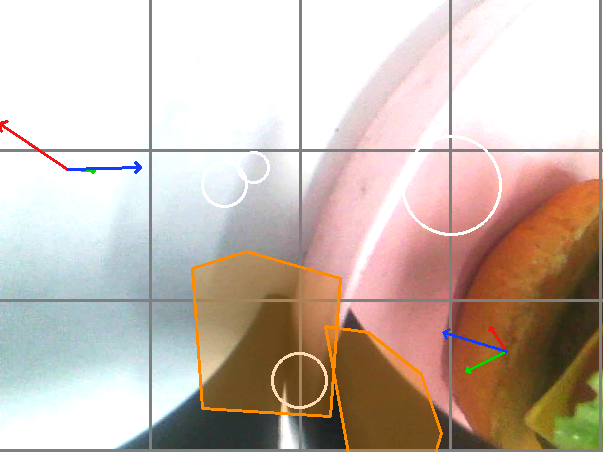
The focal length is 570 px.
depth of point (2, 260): 4in
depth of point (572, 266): 5in
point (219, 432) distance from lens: 3in
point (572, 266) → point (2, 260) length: 5in
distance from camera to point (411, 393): 3in
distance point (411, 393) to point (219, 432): 1in
